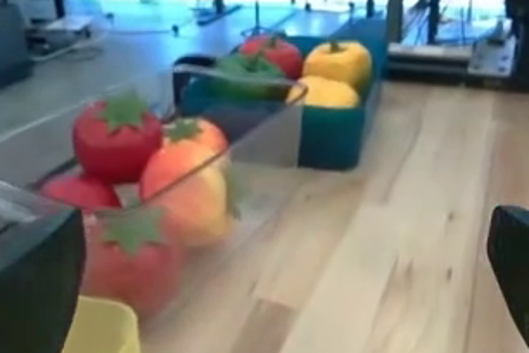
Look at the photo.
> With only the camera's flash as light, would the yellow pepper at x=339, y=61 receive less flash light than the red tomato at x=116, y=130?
yes
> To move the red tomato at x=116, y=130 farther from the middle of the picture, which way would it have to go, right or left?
left
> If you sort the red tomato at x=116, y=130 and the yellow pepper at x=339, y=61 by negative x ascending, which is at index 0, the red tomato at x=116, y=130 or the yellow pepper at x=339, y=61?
the yellow pepper
